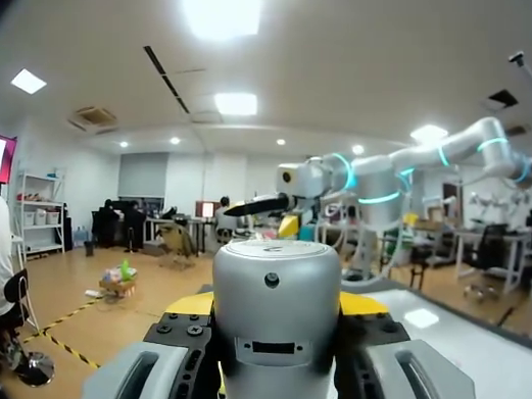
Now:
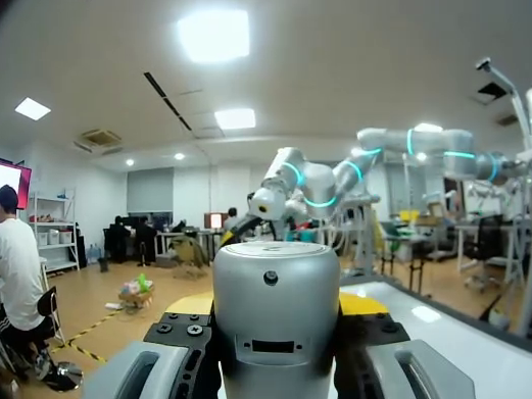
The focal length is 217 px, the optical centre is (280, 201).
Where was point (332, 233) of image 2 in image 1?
[326, 230]
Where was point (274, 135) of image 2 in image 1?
[274, 124]
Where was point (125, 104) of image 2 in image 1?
[122, 80]
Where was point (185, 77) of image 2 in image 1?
[187, 53]
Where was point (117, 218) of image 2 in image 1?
[107, 202]
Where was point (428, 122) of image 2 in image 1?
[433, 125]
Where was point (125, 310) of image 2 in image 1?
[104, 299]
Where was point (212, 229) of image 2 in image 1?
[203, 218]
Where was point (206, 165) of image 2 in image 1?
[202, 152]
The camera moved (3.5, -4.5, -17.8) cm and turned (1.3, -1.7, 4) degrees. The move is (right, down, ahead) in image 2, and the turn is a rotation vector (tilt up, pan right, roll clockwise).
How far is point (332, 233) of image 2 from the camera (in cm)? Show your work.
Match in image 1: (326, 230)
Lens distortion: small
Corrected for the turn = (326, 230) rotated by (-1.3, 1.7, -4) degrees = (335, 232)
Disparity in x = 335 - 332 = 3 px, too small to triangulate
Depth by eye ≈ 486.7 cm
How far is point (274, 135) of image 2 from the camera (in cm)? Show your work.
Match in image 1: (274, 124)
Lens distortion: small
Corrected for the turn = (274, 124) rotated by (-1.3, 1.7, -4) degrees = (275, 130)
Disparity in y = 130 - 135 = -5 px, too small to triangulate
Depth by eye ≈ 402.1 cm
